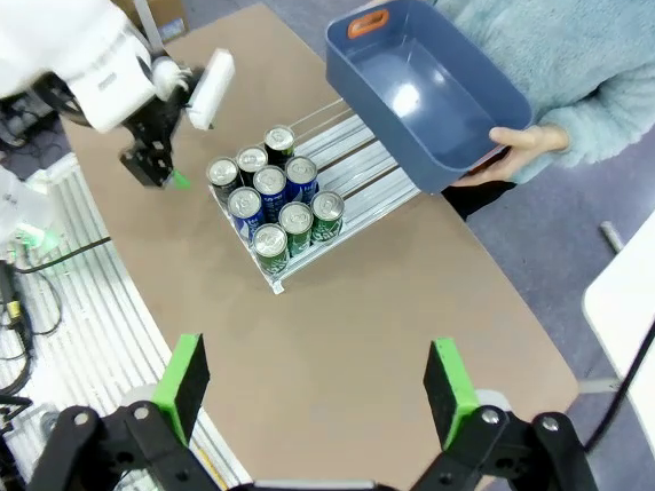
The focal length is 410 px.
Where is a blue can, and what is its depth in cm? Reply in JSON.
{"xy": [302, 185], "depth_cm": 64.8}
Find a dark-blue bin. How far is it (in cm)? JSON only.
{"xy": [419, 84], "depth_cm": 61.0}
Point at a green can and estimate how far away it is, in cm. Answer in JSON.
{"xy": [328, 204], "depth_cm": 63.0}
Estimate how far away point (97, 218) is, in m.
0.90
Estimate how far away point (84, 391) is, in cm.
77.2
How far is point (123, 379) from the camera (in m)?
0.79
